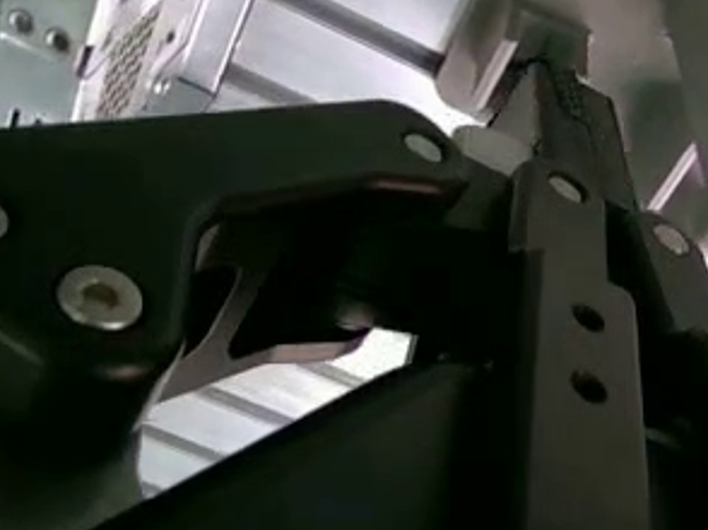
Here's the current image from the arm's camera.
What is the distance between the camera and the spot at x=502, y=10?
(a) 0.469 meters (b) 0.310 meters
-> (b)
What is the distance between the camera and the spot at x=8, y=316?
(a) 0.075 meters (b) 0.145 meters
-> (a)
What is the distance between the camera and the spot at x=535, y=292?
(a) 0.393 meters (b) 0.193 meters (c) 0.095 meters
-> (c)
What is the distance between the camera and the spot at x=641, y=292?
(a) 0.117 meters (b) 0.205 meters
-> (a)
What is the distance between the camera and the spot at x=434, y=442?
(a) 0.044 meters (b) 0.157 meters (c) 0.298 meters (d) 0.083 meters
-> (d)
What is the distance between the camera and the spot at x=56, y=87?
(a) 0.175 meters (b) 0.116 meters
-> (a)
